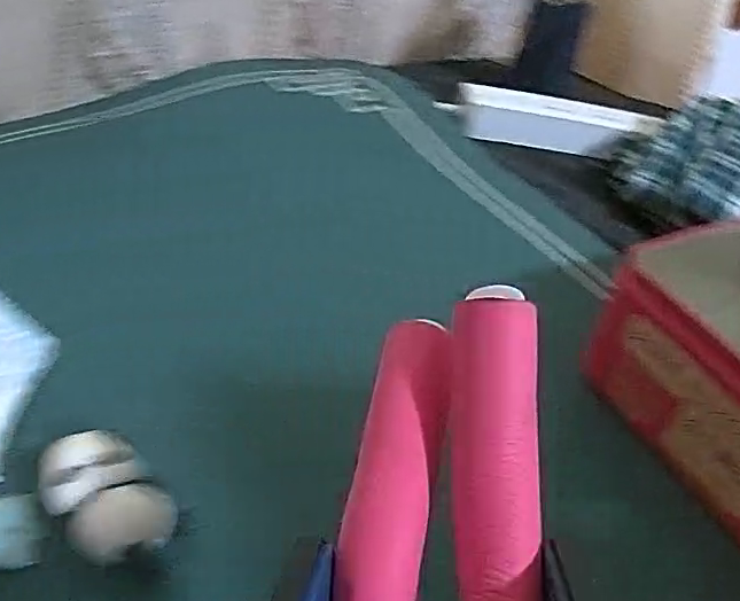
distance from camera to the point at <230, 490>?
It's roughly 24.1 cm from the lens.
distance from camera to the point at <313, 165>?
It's roughly 43.7 cm from the lens.
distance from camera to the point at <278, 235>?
It's roughly 37.2 cm from the lens.
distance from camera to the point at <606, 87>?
It's roughly 65.0 cm from the lens.
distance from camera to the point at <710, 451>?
It's roughly 24.6 cm from the lens.
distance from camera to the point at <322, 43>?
It's roughly 58.3 cm from the lens.
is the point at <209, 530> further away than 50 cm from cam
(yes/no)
no
